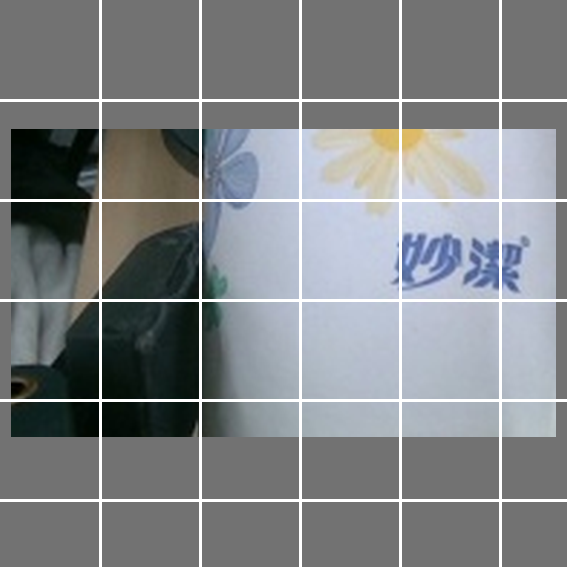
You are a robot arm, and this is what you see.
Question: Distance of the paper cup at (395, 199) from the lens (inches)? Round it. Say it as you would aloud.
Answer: Three inches

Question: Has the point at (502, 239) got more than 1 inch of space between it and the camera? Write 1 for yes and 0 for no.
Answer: 1

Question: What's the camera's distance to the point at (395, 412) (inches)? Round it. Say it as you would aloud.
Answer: Three inches

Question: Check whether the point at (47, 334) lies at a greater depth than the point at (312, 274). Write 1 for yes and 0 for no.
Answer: 1

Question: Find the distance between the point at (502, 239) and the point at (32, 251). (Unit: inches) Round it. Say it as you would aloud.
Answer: Twelve inches

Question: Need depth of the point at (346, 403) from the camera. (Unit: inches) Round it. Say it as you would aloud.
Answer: Three inches

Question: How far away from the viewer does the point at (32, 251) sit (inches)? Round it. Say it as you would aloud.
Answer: Fourteen inches

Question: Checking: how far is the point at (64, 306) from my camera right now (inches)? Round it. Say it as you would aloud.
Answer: Twelve inches

